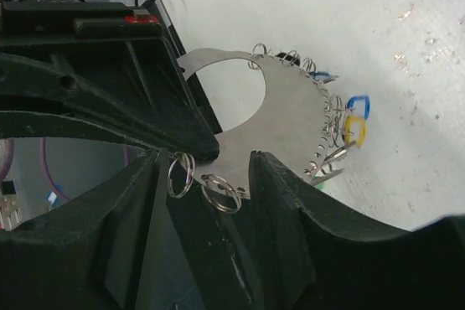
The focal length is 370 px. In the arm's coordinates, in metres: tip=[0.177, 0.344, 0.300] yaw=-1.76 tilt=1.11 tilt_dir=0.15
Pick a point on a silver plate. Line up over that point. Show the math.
Silver plate: pixel (282, 131)
Going straight down, the gripper lands at: (362, 157)
Offset right in the picture ≈ -0.002 m
Offset up in the picture ≈ 0.015 m
Picture right, in the arm's axes = (cos(yaw), sin(yaw)) = (cos(-1.76), sin(-1.76)) = (-0.188, -0.982)
Picture up, in the arm's axes = (-sin(yaw), cos(yaw)) = (0.982, -0.188)
Move = offset right × picture right + offset up × picture up = -0.002 × (-0.188, -0.982) + 0.015 × (0.982, -0.188) = (0.015, -0.001) m
New position = tip + move = (0.177, 0.344) + (0.015, -0.001) = (0.192, 0.343) m
Distance to move = √(0.015² + (-0.001)²) = 0.015 m
Lined up already (within 0.02 m)? 0.015 < 0.02, so yes
